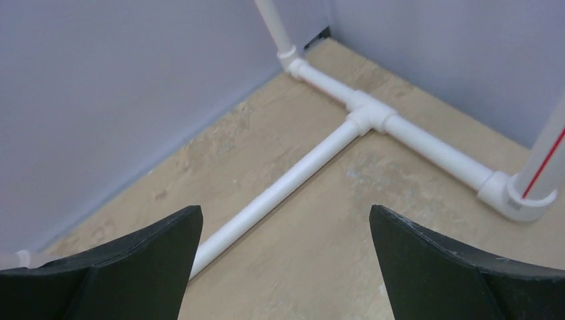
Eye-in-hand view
(1) Depth ordering question: the spot at pixel <474, 191> in front of the spot at pixel <308, 34> relative to the camera?
a. Yes
b. No
Solution: a
(2) Depth ordering question: the spot at pixel <2, 146> in front of the spot at pixel <26, 38> relative to the camera?
a. Yes
b. No
Solution: b
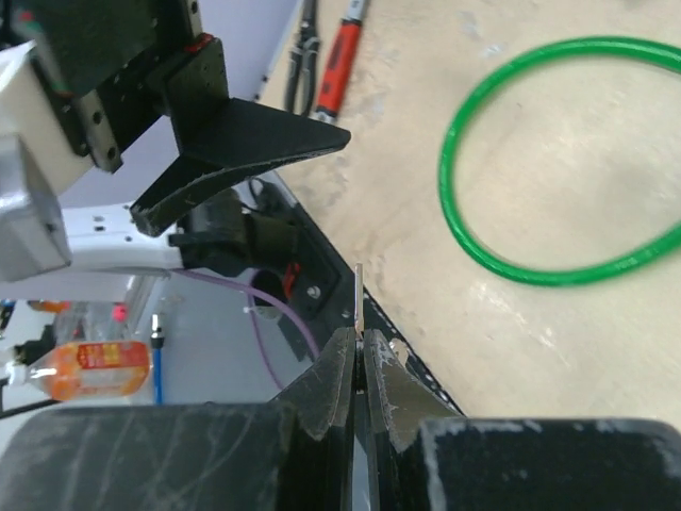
(3) Depth ordering question: the spot at pixel <203, 434> in front of the spot at pixel <233, 44> relative to the camera?
a. No
b. Yes
Solution: b
(4) Depth ordering question: the spot at pixel <186, 160> in front of the spot at pixel <631, 315> relative to the camera?
a. Yes
b. No
Solution: a
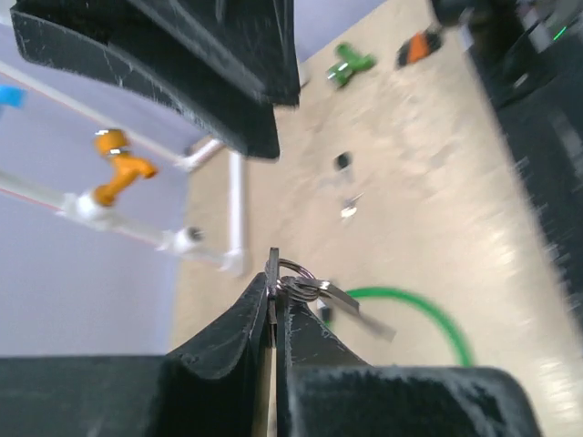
(5) Depth ordering question: the spot at pixel <265, 224> in front of the spot at pixel <404, 201> relative to the camera?
a. Yes
b. No
Solution: b
(6) Depth ordering question: the spot at pixel <506, 337> in front of the spot at pixel <325, 226> relative to the camera?
a. Yes
b. No
Solution: a
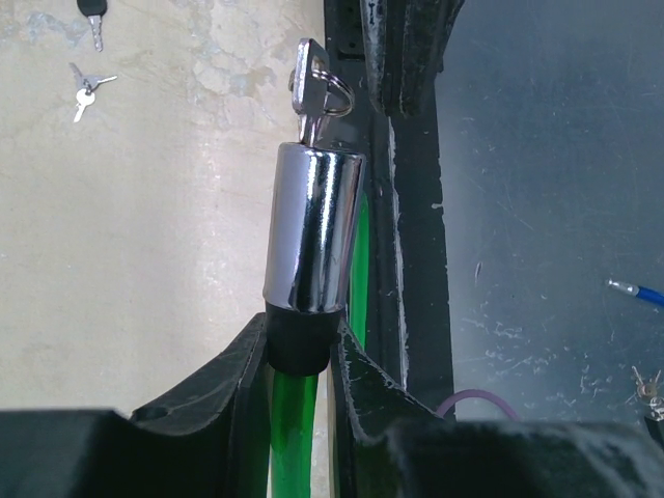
(7) Depth ordering question: the spot at pixel <644, 357> in front of the spot at pixel <134, 386> relative to the camera?
a. Yes
b. No
Solution: b
(8) Depth ordering question: the spot at pixel <107, 176> in front of the spot at pixel <85, 445> relative to the camera?
a. No
b. Yes
Solution: a
